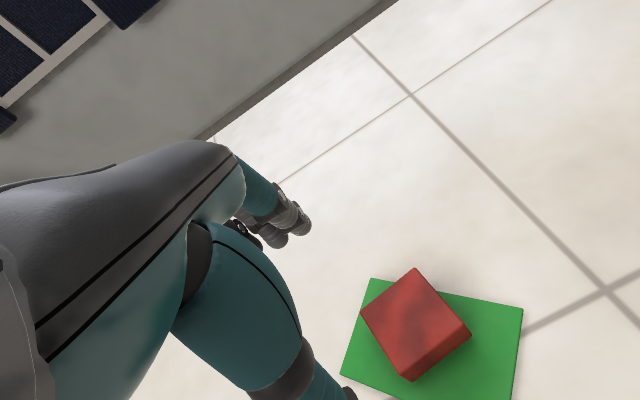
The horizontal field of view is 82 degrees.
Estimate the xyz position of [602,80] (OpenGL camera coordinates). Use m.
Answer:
(0.265, 0.112, -0.345)

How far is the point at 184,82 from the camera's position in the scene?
92.46 inches

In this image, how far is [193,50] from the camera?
223.8 centimetres

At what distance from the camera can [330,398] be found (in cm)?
11.5

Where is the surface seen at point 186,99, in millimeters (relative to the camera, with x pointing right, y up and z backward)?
(-881, 663, -2425)

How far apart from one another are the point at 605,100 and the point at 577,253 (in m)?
0.155

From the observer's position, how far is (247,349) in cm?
9.1

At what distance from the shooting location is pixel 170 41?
2169mm

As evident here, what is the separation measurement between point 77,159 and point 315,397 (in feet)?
9.535

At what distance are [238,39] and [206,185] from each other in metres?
2.427

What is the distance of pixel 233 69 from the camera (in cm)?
238.2

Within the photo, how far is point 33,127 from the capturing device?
2271mm

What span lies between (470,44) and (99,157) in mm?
2672

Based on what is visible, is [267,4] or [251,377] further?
[267,4]

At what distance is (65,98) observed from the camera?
221.3 cm

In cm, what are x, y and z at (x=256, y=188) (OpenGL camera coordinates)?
(-2.7, 0.5, -15.5)

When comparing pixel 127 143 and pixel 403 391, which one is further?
pixel 127 143

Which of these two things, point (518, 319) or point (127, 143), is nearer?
point (518, 319)

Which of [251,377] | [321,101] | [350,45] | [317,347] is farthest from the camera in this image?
[350,45]

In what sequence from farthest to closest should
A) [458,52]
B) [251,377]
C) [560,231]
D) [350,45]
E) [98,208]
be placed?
1. [350,45]
2. [458,52]
3. [560,231]
4. [251,377]
5. [98,208]

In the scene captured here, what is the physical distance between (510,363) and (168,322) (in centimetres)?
26.3

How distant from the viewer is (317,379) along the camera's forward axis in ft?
0.367

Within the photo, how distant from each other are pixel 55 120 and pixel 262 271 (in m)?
2.773
